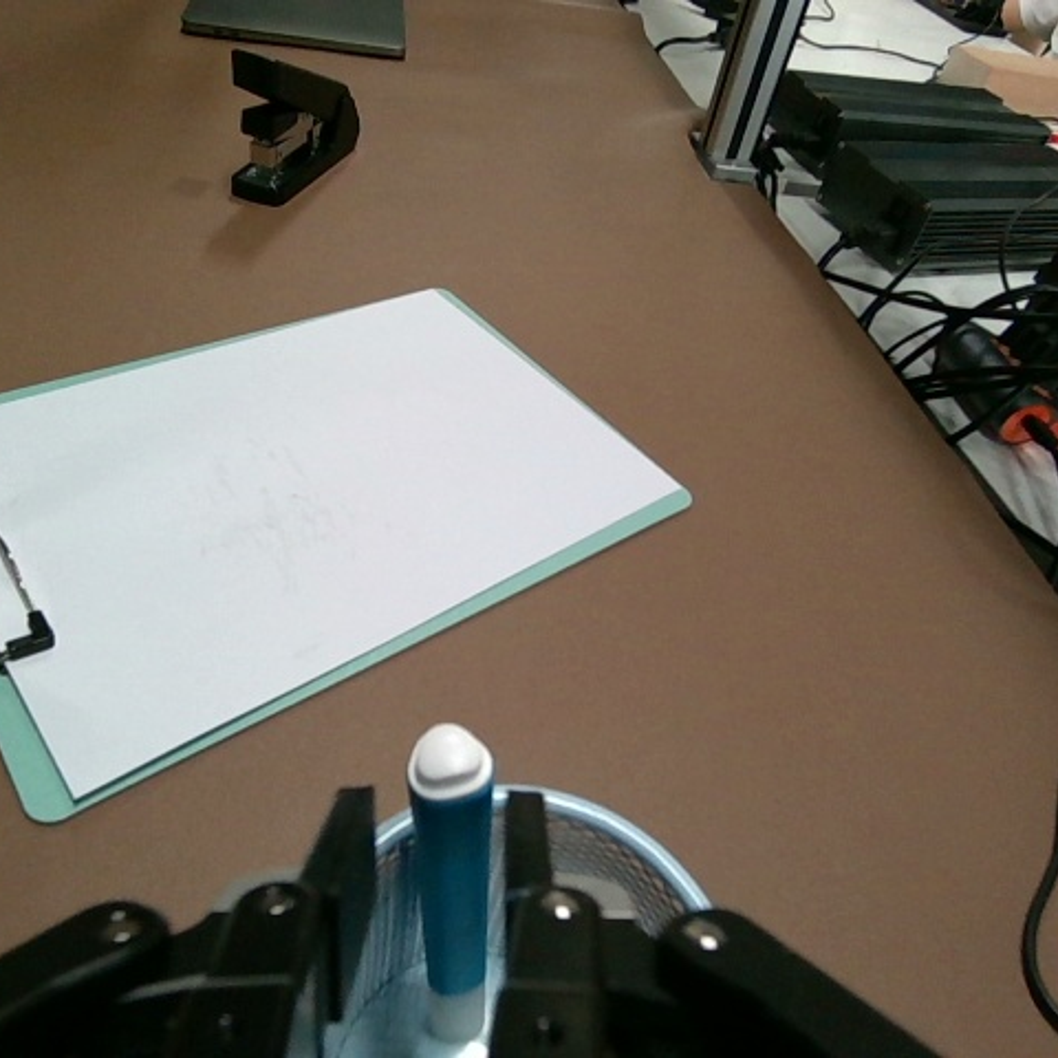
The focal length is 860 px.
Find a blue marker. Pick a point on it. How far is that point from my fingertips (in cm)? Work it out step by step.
Where the fingertips would meet: pixel (445, 843), depth ≈ 16.4 cm
Blue marker: pixel (452, 871), depth ≈ 15.3 cm
Forward = object depth - fingertip depth = 15.3 - 16.4 = -1.1 cm
Right of the fingertips ≈ 0.2 cm
Down from the fingertips ≈ 0.1 cm
Straight-line distance = sqrt(forward^2 + right^2 + down^2) = sqrt((-1.1)^2 + 0.2^2 + 0.1^2) = 1.1 cm
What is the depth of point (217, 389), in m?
0.425
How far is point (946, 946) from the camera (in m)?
0.279
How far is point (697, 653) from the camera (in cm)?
35.2
